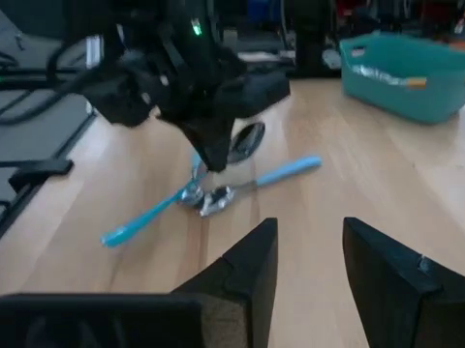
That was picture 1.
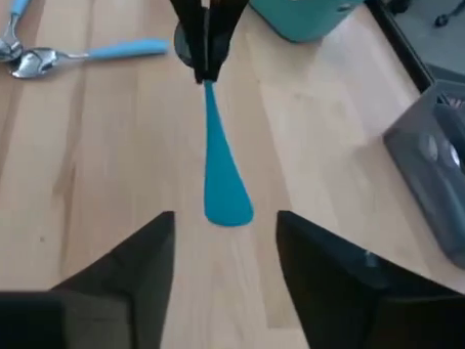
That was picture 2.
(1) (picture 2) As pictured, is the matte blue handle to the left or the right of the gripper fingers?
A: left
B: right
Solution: A
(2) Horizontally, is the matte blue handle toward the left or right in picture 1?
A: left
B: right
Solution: B
